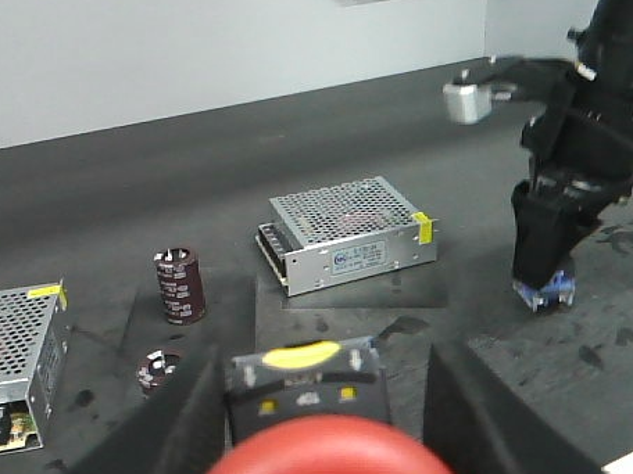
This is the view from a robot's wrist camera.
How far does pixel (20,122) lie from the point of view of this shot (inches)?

Pixel (20,122) sits about 34.5 inches away.

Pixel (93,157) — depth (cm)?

83.2 centimeters, roughly.

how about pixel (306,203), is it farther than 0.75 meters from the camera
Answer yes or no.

no

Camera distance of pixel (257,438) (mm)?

I'd estimate 94 millimeters.

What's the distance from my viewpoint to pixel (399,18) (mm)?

1034 millimeters.

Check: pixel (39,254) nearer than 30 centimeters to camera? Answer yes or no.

no

